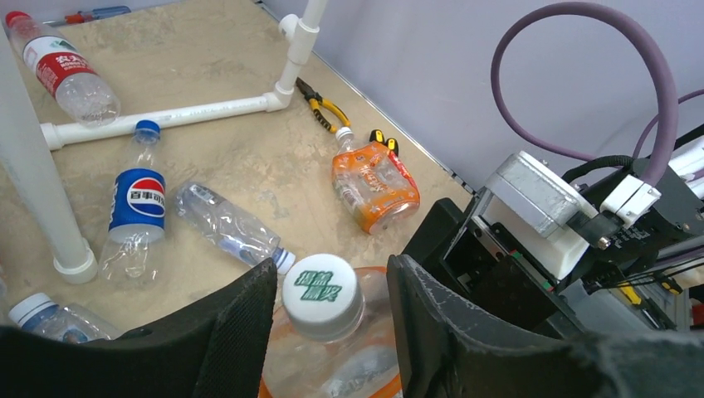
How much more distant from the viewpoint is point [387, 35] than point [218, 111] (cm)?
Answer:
16 cm
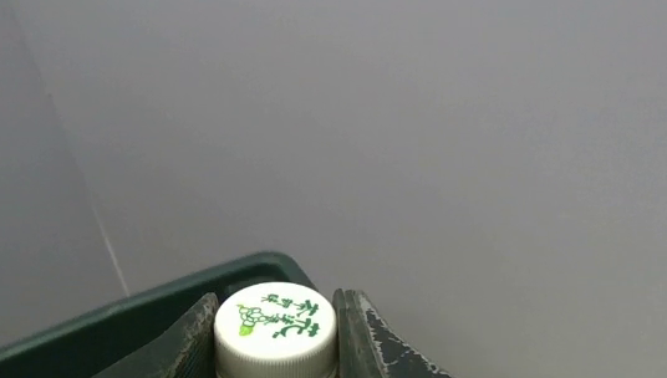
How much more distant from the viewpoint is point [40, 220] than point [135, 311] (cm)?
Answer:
20 cm
